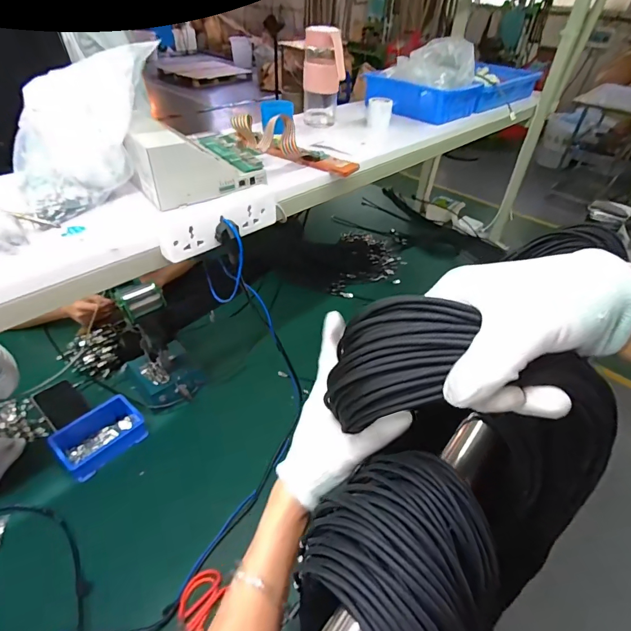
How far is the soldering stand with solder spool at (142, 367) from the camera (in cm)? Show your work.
Edge pixels: (119, 287), (177, 404)
True span ≈ 28.2 cm
Span in pixels = sqrt((177 - 119)^2 + (404 - 287)^2) = 131 px
Focal length ≈ 390 px
Distance from the camera = focal length * true span / span in pixels = 390 * 28.2 / 131 = 84.0 cm
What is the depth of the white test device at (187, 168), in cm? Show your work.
Edge pixels: (130, 128), (265, 184)
True span ≈ 21.1 cm
Span in pixels = sqrt((265 - 130)^2 + (184 - 128)^2) = 146 px
Distance from the camera = focal length * true span / span in pixels = 390 * 21.1 / 146 = 56.4 cm
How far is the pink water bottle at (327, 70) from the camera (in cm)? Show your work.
Edge pixels: (324, 26), (324, 127)
True span ≈ 20.1 cm
Span in pixels = 127 - 26 = 101 px
Distance from the camera = focal length * true span / span in pixels = 390 * 20.1 / 101 = 77.6 cm
